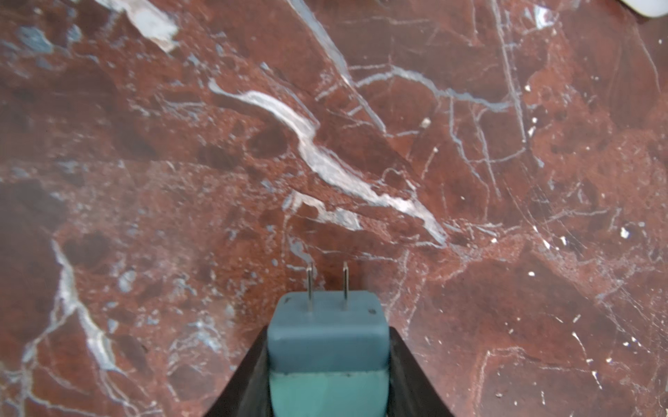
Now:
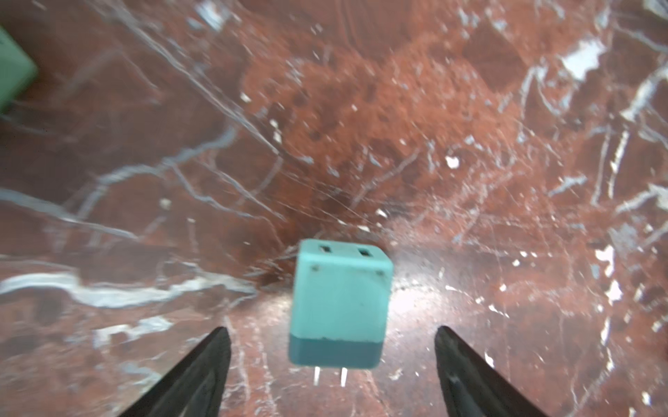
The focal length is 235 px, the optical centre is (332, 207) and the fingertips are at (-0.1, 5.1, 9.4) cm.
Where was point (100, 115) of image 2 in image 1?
[427, 22]
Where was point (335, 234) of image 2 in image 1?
[525, 235]
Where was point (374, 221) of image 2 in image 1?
[555, 243]
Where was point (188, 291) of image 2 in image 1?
[393, 208]
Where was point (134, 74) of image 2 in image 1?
[469, 13]
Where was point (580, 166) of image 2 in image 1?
out of view
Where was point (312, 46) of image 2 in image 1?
[586, 86]
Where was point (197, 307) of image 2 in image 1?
[391, 226]
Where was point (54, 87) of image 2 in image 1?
out of view
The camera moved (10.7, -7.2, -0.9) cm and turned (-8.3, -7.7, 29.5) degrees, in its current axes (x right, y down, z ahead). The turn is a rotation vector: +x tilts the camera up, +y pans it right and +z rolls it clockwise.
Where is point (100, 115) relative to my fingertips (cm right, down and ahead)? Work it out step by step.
Same point in image 1: (427, 22)
Lens distortion: small
With the camera's turn undone = (427, 22) rotated by (8.3, 7.7, -29.5) degrees = (345, -87)
Disparity in x = 345 - 100 = 245 px
Pixels from centre = 345 - 332 = 13 px
Depth = (focal length * move right - pixels from centre * move ahead) / disparity = (235 * 10.7 - 13 * (-0.9)) / 245 = (2514.5 - (-11.7)) / 245 = 2526.2 / 245 = 10.3 cm
Right of the camera ~ -10.3 cm
Down from the camera ~ -3.8 cm
From the fingertips = (right, down, depth) - fingertips = (-10.3, -3.8, 10.3) - (-0.1, 5.1, 9.4) = (-10.2, -8.9, 0.9) cm
Between the fingers? no
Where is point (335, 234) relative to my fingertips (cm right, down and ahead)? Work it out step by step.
Same point in image 1: (525, 235)
Lens distortion: small
With the camera's turn undone = (525, 235) rotated by (8.3, 7.7, -29.5) degrees = (567, 80)
Disparity in x = 567 - 335 = 232 px
Pixels from centre = 567 - 332 = 235 px
Depth = (focal length * move right - pixels from centre * move ahead) / disparity = (235 * 10.7 - 235 * (-0.9)) / 232 = (2514.5 - (-211.5)) / 232 = 2726 / 232 = 11.8 cm
Right of the camera = (x - centre x) * depth / focal length = (335 - 332) * 11.8 / 235 = 0.2 cm
Down from the camera = (y - centre y) * depth / focal length = (234 - 207) * 11.8 / 235 = 1.4 cm
From the fingertips = (right, down, depth) - fingertips = (0.2, 1.4, 11.8) - (-0.1, 5.1, 9.4) = (0.3, -3.7, 2.4) cm
Between the fingers? no
